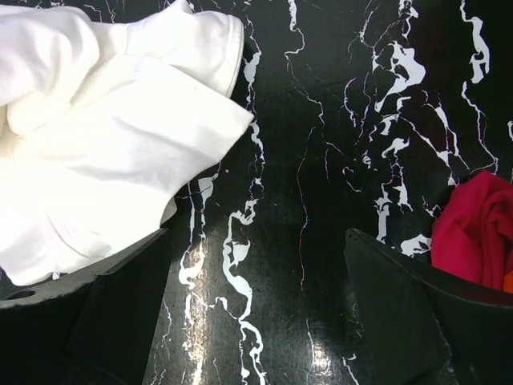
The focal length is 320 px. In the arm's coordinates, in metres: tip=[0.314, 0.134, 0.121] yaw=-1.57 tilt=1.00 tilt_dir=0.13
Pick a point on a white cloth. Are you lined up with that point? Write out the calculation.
White cloth: at (116, 111)
Where the gripper would land if it went straight down: (285, 234)
Gap right in the image ≈ -0.122 m
Gap up in the image ≈ 0.096 m
Image right, in the arm's axes = (cos(yaw), sin(yaw)) = (cos(-1.57), sin(-1.57)) = (0.001, -1.000)
Image up, in the arm's axes = (-sin(yaw), cos(yaw)) = (1.000, 0.001)
Move = gap right × image right + gap up × image up = -0.122 × (0.001, -1.000) + 0.096 × (1.000, 0.001) = (0.096, 0.122) m
New position = tip + move = (0.314, 0.134) + (0.096, 0.122) = (0.410, 0.256) m
Distance to move = √(0.096² + 0.122²) = 0.155 m
Lined up (within 0.02 m)? 0.155 ≥ 0.02, so no
